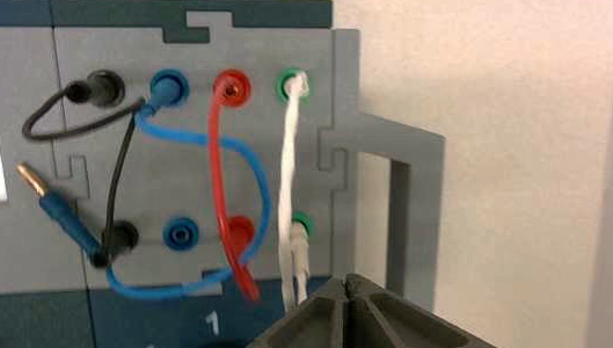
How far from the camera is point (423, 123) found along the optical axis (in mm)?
287

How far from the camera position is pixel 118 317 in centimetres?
20.2

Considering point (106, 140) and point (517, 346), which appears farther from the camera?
point (517, 346)

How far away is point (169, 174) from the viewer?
0.20 meters

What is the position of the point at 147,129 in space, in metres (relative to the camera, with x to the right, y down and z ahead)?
(-0.060, -0.017, 0.190)

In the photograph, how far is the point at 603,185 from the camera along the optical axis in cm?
30.7

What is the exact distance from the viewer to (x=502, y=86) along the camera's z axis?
0.945ft

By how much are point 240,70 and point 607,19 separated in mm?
226

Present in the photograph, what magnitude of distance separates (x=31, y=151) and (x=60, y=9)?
5.4 cm

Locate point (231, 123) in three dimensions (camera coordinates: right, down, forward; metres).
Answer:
(-0.030, -0.020, 0.199)

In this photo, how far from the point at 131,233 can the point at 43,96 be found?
61 mm

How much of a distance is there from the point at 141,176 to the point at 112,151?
1.4cm

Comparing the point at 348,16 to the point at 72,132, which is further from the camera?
the point at 348,16

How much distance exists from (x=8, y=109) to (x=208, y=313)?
0.361 ft

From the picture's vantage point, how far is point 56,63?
18.7 centimetres

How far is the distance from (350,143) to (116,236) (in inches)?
4.00

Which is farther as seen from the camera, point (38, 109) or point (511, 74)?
point (511, 74)

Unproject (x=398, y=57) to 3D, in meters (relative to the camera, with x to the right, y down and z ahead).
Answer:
(0.051, -0.064, 0.278)

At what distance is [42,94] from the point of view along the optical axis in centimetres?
18.8

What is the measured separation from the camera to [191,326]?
206 mm

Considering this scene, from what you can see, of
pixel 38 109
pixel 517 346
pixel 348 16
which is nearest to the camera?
pixel 38 109

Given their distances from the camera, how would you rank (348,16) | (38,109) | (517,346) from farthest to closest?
(517,346) → (348,16) → (38,109)

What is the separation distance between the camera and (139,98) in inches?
7.58
